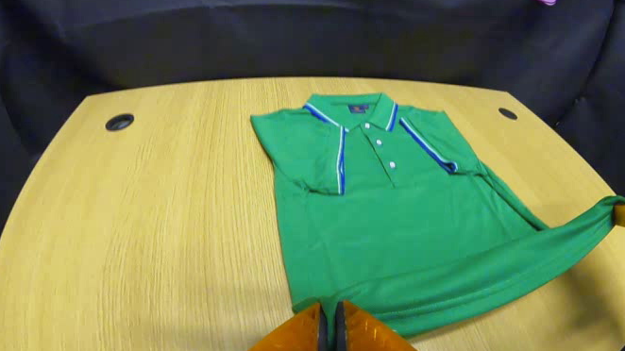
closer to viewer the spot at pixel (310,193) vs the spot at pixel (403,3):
spot at pixel (310,193)
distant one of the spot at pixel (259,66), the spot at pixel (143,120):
spot at pixel (259,66)
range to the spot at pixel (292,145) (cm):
41.9
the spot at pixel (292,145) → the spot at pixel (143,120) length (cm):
27.5
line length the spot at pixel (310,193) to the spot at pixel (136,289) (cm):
22.6
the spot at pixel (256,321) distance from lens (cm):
23.1
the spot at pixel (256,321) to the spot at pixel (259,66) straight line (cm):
54.3
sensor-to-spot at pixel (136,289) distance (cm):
23.6
